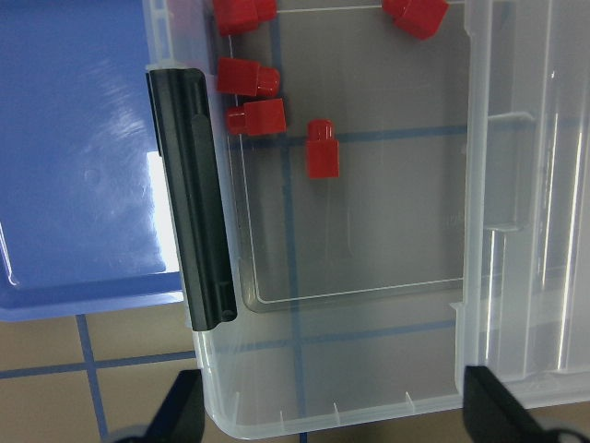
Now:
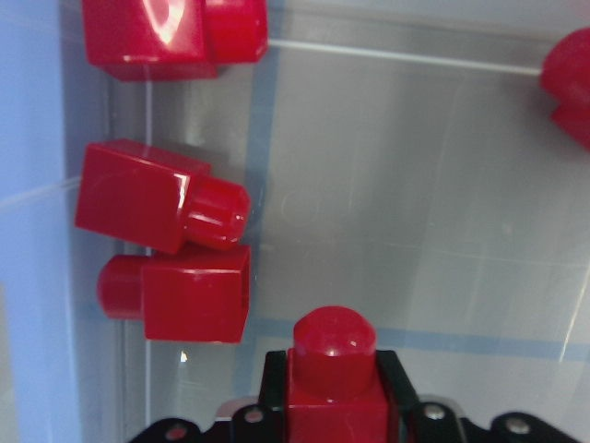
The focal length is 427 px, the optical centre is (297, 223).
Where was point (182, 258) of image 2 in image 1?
[258, 99]
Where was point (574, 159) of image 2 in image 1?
[407, 40]
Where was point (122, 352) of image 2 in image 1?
[231, 162]
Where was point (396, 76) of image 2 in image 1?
[327, 17]
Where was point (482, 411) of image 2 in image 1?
[396, 166]
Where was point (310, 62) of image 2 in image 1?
[292, 17]
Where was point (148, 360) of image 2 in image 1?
[243, 164]
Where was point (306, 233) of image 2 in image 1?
[302, 92]
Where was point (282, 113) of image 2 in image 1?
[284, 40]
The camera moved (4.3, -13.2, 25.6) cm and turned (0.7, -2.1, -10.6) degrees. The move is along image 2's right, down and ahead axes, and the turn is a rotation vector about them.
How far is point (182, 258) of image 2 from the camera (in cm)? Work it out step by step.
In image 1: (258, 99)
Lens distortion: small
Without the rotation = (258, 99) rotated by (-0.7, 2.1, 10.6) degrees = (297, 101)
Disparity in y = 101 - 258 = -157 px
Pixels from centre = 101 - 223 = -122 px
Depth = (focal length * move down - pixels from centre * move ahead) / disparity = (427 * (-13.2) - (-122) * 25.6) / (-157) = (-5636.4 - (-3123.2)) / (-157) = -2513.2 / (-157) = 16.0 cm
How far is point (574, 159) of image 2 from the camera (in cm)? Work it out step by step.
In image 1: (407, 40)
Lens distortion: small
Without the rotation = (407, 40) rotated by (-0.7, 2.1, 10.6) degrees = (455, 69)
Disparity in x = 455 - 574 = -119 px
Pixels from centre = 455 - 297 = 158 px
Depth = (focal length * move right - pixels from centre * move ahead) / disparity = (427 * 4.3 - 158 * 25.6) / (-119) = (1836.1 - 4044.8) / (-119) = -2208.7 / (-119) = 18.6 cm
